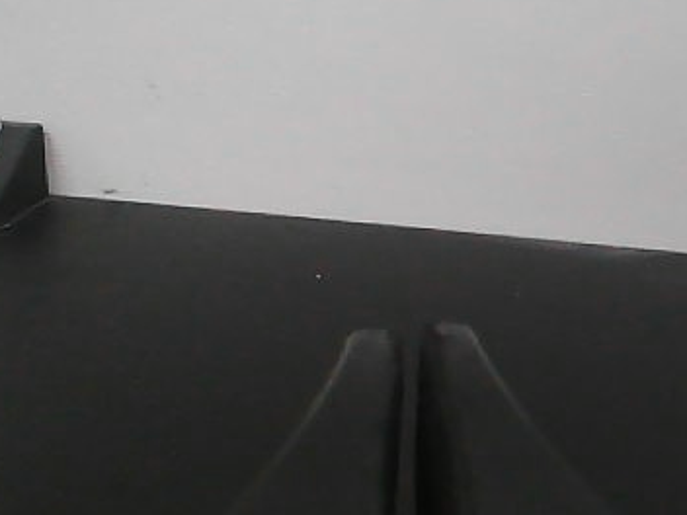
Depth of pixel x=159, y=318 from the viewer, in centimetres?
I'd say 70.4 centimetres.
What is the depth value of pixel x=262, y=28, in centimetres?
About 83.7 centimetres from the camera.
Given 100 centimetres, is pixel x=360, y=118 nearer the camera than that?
yes
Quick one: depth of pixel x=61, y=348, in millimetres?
665 millimetres from the camera.
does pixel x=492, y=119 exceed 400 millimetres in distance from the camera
yes
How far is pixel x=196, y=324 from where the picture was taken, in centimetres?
69.7 centimetres from the camera.
